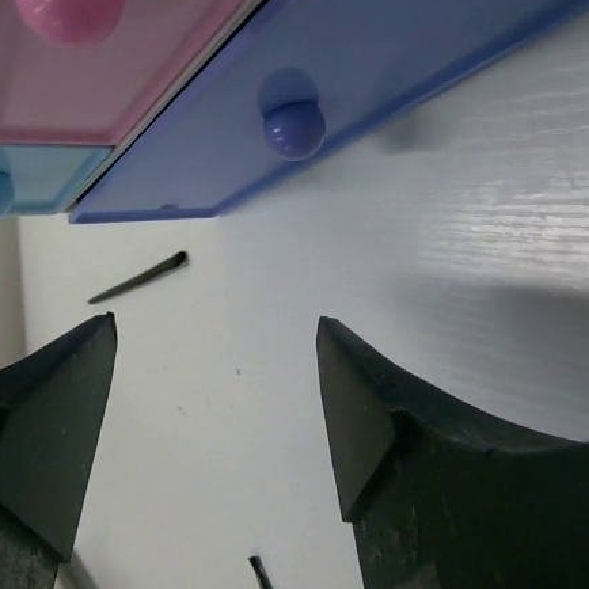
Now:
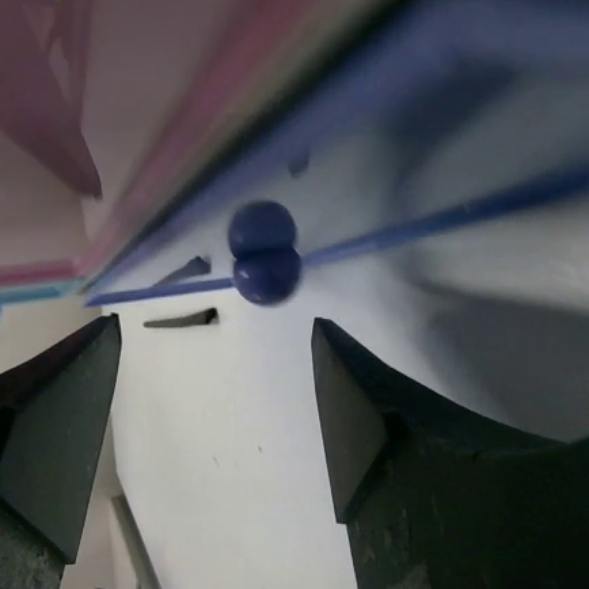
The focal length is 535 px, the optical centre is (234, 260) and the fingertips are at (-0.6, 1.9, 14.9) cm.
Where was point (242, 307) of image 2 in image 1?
[215, 247]
